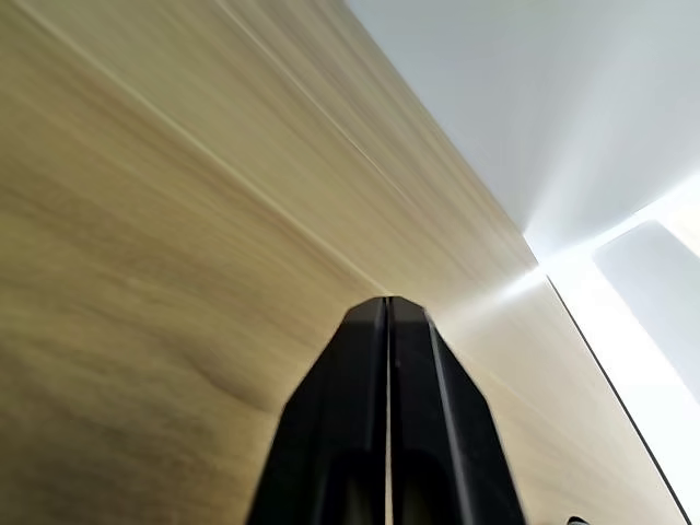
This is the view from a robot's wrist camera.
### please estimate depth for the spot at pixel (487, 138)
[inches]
Roughly 23.9 inches.

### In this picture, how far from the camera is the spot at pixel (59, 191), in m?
0.086 metres.

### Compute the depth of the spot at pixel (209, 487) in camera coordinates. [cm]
The camera is 7.9 centimetres from the spot at pixel (209, 487).

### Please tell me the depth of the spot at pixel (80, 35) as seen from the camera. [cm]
Its depth is about 11.7 centimetres.

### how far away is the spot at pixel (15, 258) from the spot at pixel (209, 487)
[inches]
Best guess: 2.6 inches.

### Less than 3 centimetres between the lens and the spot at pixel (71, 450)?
no

